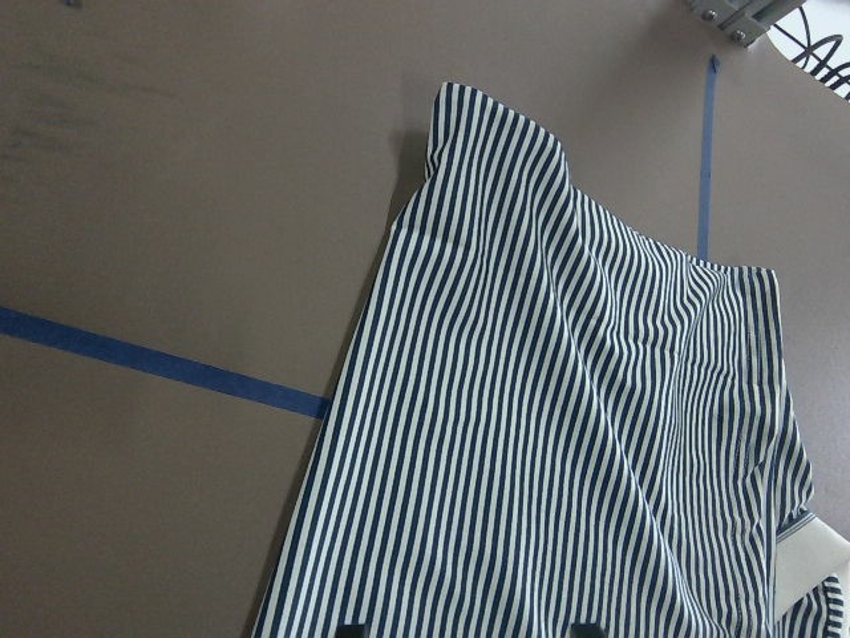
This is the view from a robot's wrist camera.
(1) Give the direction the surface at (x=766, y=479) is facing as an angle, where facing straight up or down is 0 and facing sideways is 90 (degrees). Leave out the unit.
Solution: 5
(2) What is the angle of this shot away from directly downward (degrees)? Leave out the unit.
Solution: 29
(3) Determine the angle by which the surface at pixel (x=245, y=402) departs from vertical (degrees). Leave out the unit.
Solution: 90
